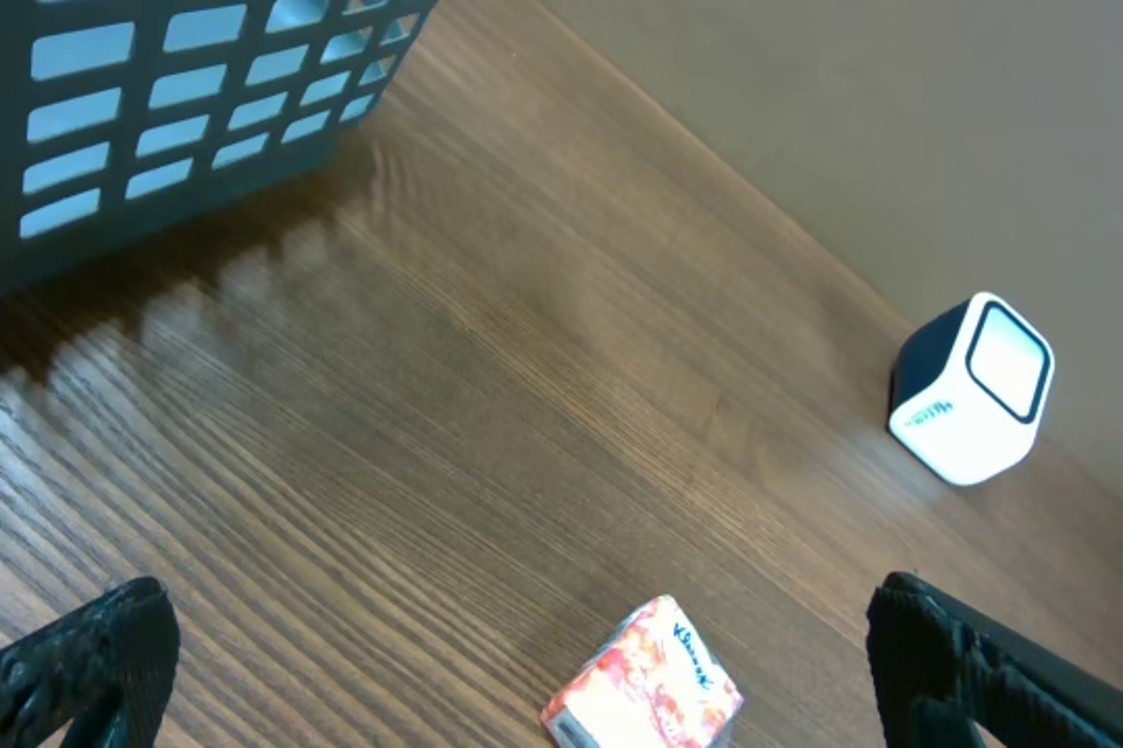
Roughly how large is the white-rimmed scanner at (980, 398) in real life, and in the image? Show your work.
Real size ≈ 11.9 cm
Endpoints: (916, 333), (1030, 448)
Size in pixels = √((1030 - 916)² + (448 - 333)²) = 162 px
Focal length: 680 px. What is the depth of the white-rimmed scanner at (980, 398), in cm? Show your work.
Distance = focal length × real size / size in pixels = 680 × 11.9 / 162 = 50.0 cm
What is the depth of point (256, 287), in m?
0.300
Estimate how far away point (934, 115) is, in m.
0.532
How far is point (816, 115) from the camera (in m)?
0.567
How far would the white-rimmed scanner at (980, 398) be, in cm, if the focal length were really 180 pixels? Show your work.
Distance = focal length × real size / size in pixels = 180 × 11.9 / 162 = 13.2 cm
